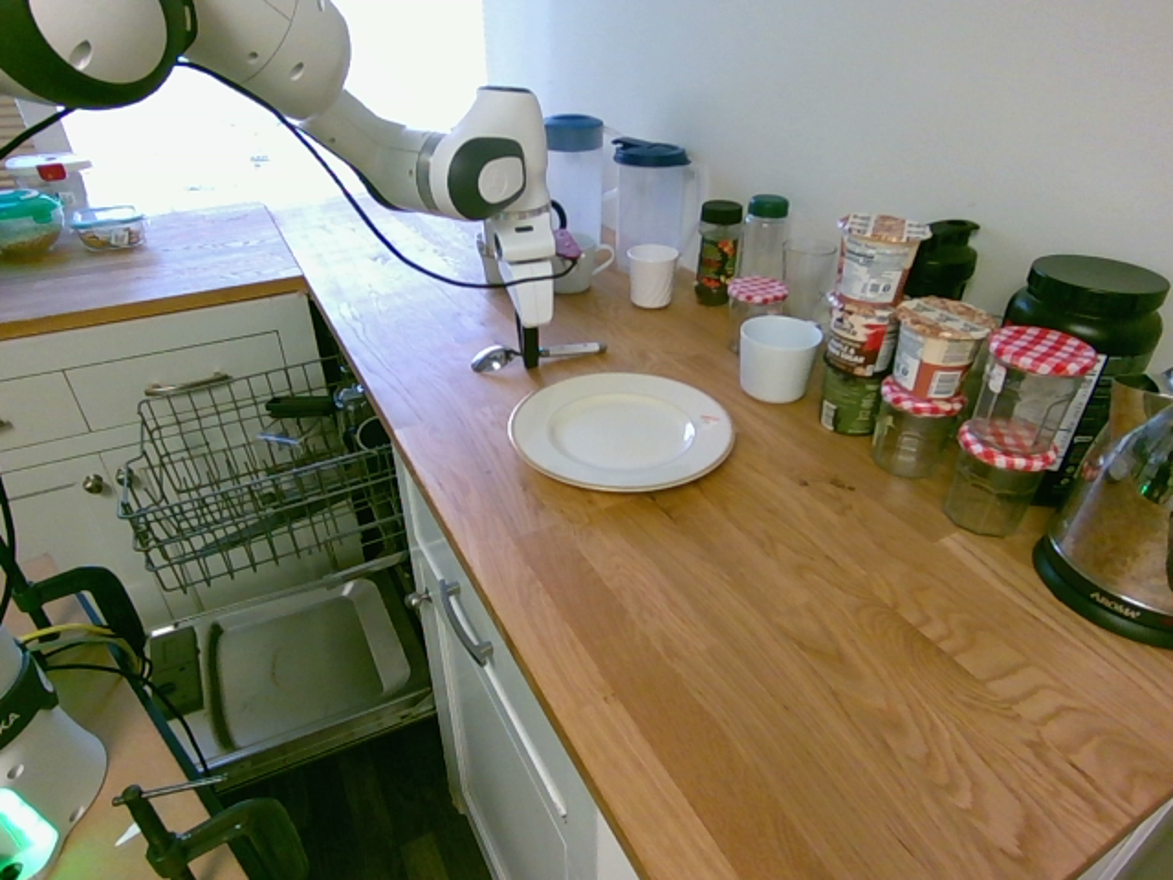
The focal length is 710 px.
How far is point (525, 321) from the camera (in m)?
0.848
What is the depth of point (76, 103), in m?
0.424
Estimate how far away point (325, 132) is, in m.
0.710
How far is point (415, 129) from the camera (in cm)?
77.5
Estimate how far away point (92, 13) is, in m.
0.390
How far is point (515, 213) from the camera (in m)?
0.835
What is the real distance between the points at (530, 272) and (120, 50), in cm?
46.7
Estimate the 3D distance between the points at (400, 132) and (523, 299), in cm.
22.3
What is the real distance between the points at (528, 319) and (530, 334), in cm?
8.1
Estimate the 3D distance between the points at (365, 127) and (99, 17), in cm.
37.3
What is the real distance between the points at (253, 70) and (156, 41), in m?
0.124
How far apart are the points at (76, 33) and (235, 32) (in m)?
0.143
